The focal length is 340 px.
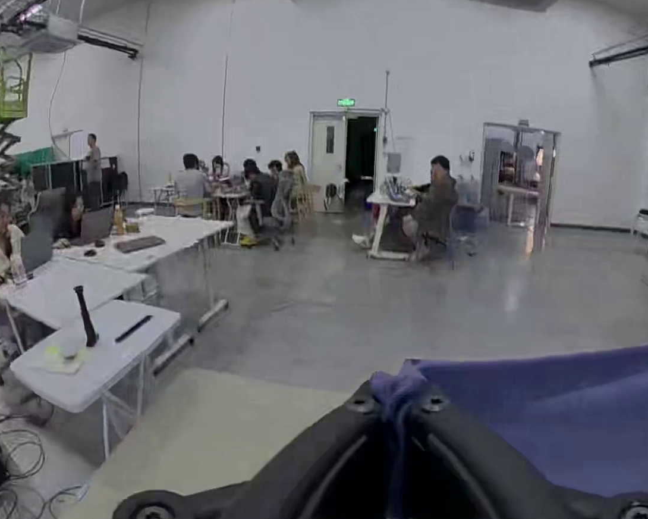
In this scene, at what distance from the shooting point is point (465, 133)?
5.801 metres

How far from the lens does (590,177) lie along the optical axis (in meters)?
5.391

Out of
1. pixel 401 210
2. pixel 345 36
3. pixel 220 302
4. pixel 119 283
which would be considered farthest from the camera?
pixel 345 36

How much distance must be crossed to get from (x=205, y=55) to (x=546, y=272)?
7754mm

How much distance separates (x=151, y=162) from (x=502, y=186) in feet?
26.249

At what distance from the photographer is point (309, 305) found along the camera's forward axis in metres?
3.053

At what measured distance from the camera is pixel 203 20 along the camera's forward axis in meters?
6.176

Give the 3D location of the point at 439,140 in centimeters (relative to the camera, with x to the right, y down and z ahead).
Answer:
(217.7, -229.3, 596.6)

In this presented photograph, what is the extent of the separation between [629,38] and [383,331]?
26.579 feet

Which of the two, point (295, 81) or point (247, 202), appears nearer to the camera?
point (247, 202)

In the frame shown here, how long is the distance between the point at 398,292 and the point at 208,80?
630.6 cm

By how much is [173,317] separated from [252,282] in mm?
2268

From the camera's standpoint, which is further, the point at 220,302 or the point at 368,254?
the point at 368,254

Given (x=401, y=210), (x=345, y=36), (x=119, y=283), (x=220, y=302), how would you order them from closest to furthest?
(x=119, y=283) < (x=220, y=302) < (x=401, y=210) < (x=345, y=36)

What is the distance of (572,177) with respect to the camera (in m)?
5.500

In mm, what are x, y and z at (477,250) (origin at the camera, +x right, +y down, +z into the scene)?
(2208, -107, 4559)

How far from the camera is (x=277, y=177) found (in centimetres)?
449.8

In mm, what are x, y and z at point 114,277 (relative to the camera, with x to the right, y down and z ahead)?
(-1111, 108, 1599)

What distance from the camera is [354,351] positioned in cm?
234.0

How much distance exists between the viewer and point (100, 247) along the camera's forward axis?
6.662 feet

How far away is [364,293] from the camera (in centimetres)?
327.4

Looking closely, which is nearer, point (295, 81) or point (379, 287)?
point (379, 287)

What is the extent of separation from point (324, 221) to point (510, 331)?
4.255 m
